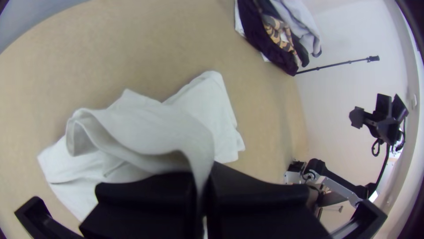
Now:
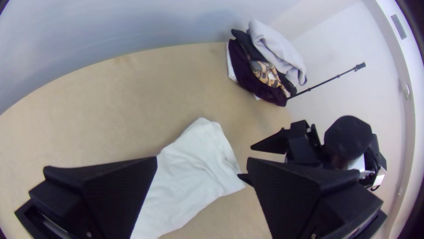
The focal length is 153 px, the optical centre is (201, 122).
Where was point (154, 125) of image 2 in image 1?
[136, 69]
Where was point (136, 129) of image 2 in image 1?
[113, 74]
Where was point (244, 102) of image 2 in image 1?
[251, 60]
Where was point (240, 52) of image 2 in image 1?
[251, 5]
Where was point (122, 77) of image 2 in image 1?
[105, 17]
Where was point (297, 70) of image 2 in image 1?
[313, 36]
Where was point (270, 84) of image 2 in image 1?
[281, 46]
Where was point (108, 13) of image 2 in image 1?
out of view
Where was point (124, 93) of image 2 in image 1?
[105, 33]
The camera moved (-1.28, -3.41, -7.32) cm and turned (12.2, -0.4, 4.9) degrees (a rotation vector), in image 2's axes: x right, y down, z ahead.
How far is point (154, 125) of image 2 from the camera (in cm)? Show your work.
Match in image 1: (136, 69)
Lens distortion: too large to triangulate
Depth ≈ 31.7 cm
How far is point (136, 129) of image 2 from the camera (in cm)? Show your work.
Match in image 1: (113, 74)
Lens distortion: too large to triangulate
Depth ≈ 29.3 cm
